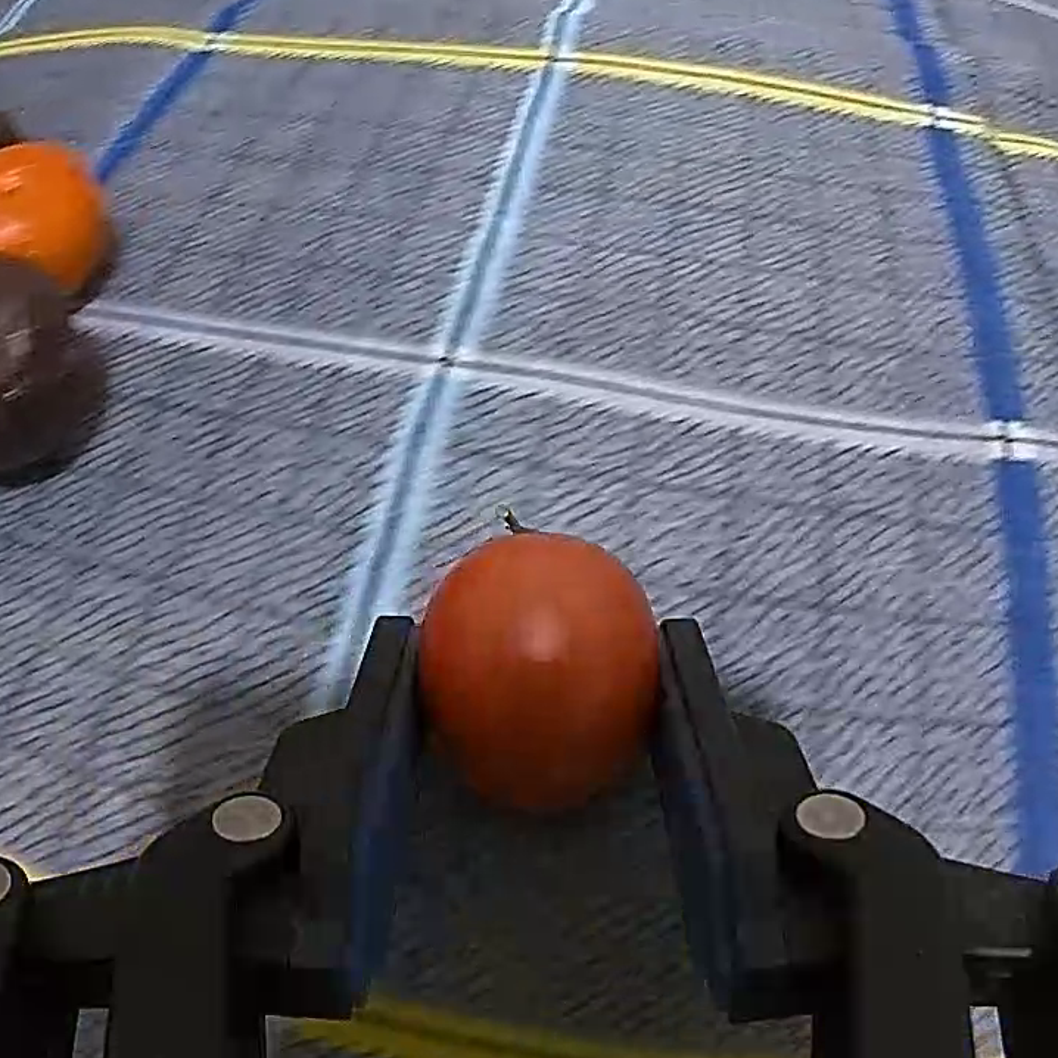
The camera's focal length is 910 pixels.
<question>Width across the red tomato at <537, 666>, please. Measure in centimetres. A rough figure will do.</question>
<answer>3</answer>
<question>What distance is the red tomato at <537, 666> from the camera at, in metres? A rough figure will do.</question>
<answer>0.10</answer>
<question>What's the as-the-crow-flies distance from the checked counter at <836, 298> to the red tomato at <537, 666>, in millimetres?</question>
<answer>110</answer>
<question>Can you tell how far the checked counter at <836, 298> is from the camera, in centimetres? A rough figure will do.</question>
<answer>17</answer>
